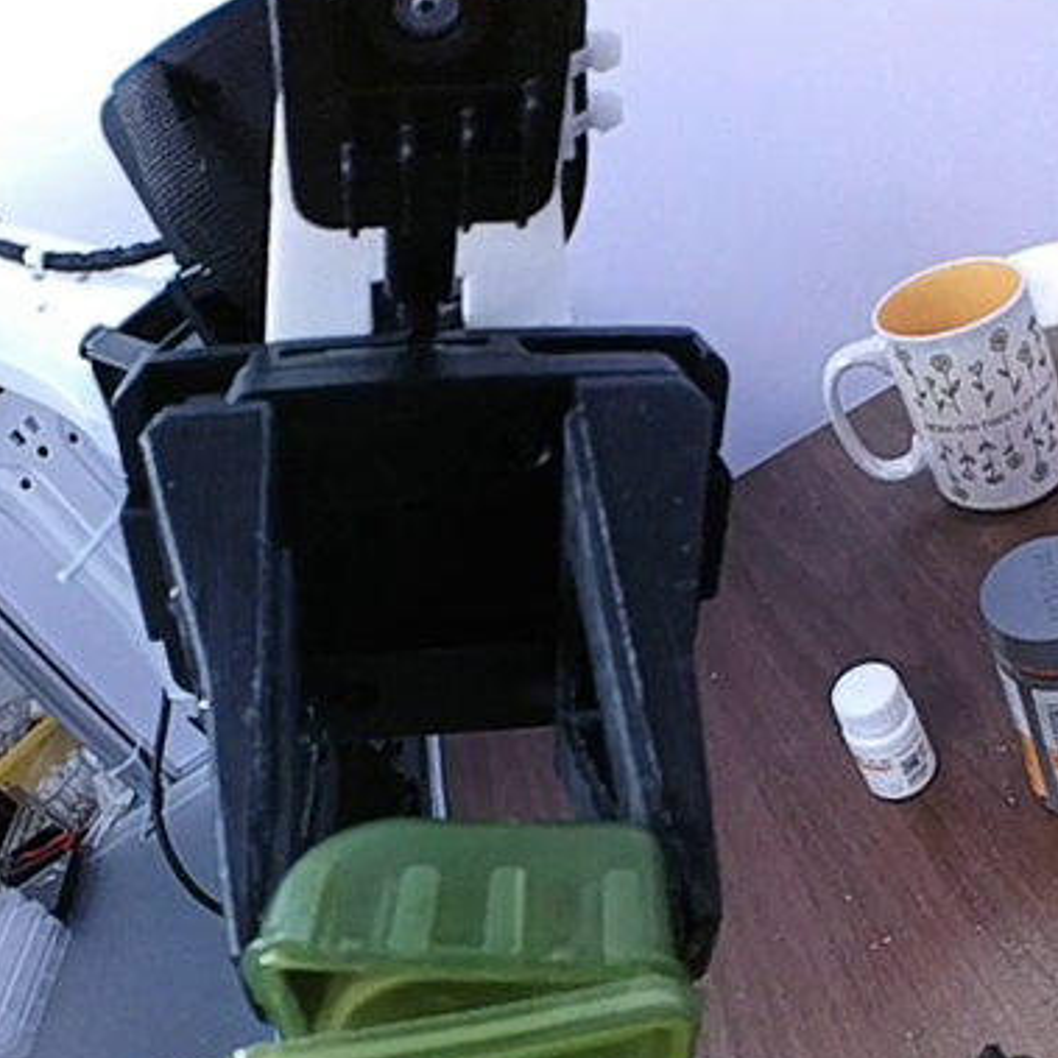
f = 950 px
Q: Which side of centre, right or left, is the only one the flowered mug is absent from?
A: left
Q: If the image were rotated a full 360 degrees, which side would the flowered mug be on, right or left?
A: right
Q: If the photo were read like a map with north at the top, which of the small white bottle near <883, 727> or the flowered mug would be further south?
A: the small white bottle
